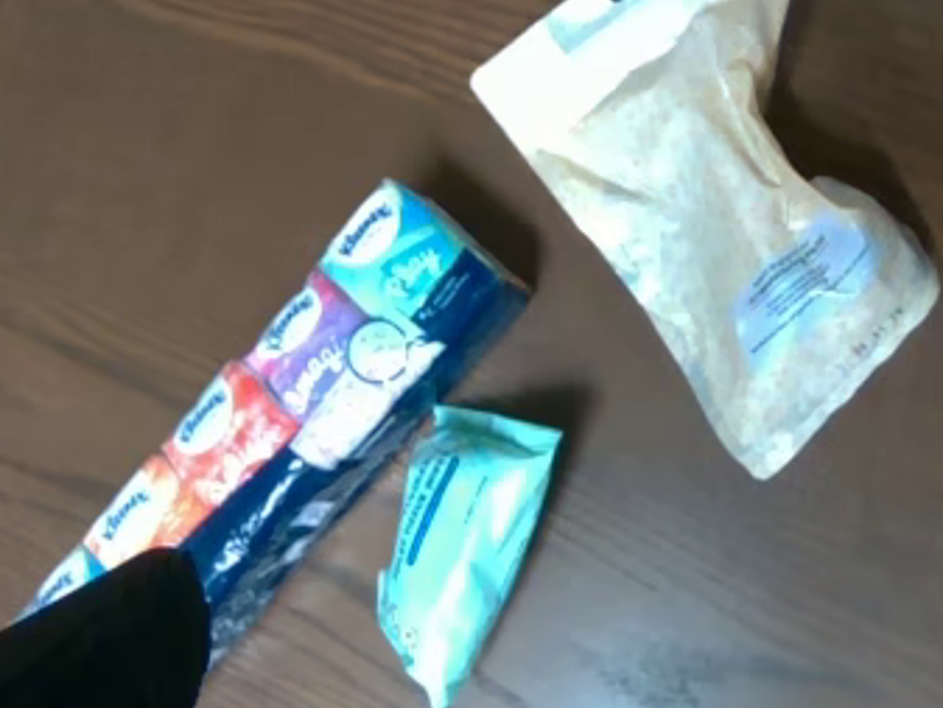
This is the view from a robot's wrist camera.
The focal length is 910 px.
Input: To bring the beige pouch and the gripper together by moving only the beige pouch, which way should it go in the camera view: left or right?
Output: left
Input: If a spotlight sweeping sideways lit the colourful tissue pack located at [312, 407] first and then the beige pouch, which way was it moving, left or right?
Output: right
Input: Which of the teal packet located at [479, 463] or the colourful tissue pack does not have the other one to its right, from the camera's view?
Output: the teal packet
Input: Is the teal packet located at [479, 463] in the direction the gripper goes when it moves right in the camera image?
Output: no
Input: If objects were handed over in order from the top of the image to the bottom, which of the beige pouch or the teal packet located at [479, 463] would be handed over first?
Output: the beige pouch
